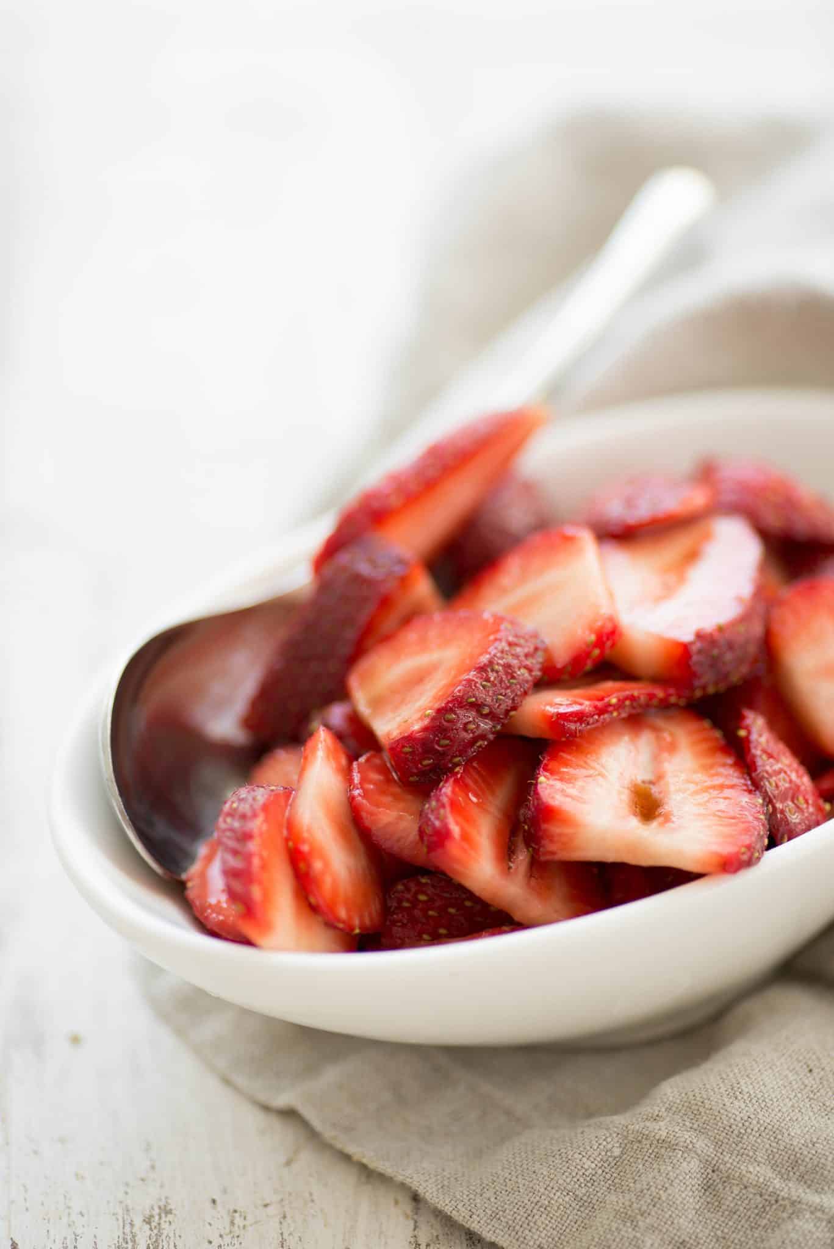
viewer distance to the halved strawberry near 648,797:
0.266 m
